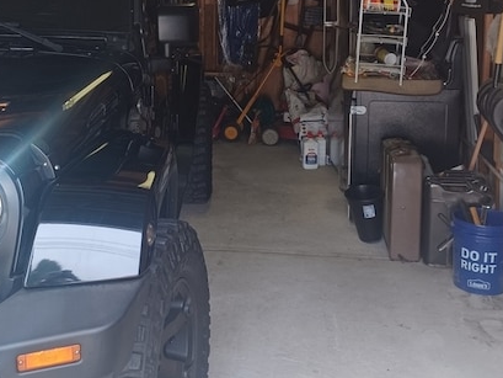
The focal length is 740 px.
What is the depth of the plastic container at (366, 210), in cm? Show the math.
Opposite edges: (361, 184), (369, 243)
Physical span ≈ 36.4 cm
Span in pixels = √((369 - 361)² + (243 - 184)²) = 60 px
Distance from the camera = focal length · physical span / span in pixels = 740 · 36.4 / 60 = 448.9 cm
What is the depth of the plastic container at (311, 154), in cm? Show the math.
Opposite edges: (310, 138), (310, 170)
Physical span ≈ 27.3 cm
Span in pixels = 170 - 138 = 32 px
Distance from the camera = focal length · physical span / span in pixels = 740 · 27.3 / 32 = 631.3 cm
